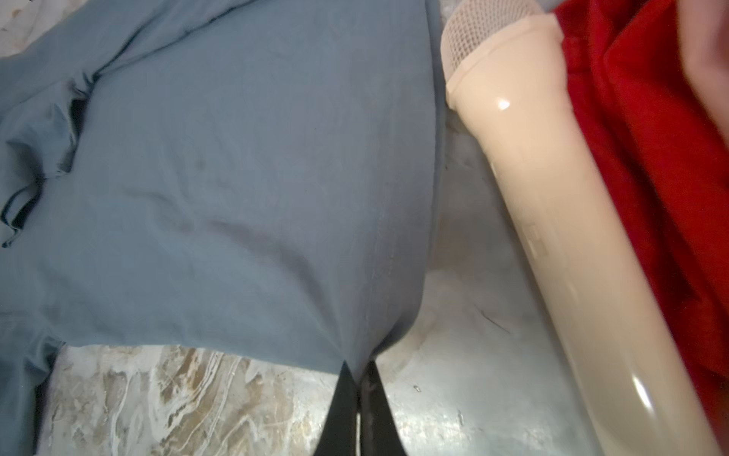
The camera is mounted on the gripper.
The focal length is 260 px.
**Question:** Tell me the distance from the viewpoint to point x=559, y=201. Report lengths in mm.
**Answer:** ~97 mm

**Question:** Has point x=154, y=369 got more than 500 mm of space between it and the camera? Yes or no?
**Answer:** no

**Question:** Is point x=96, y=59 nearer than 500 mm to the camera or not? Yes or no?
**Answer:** yes

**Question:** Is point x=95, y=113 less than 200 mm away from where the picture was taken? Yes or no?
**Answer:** no

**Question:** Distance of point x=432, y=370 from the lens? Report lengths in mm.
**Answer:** ~138 mm

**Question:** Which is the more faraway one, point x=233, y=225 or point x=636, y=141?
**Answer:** point x=233, y=225

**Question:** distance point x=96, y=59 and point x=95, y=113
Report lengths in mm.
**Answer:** ~54 mm

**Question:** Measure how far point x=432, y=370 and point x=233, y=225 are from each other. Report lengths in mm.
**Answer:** ~158 mm

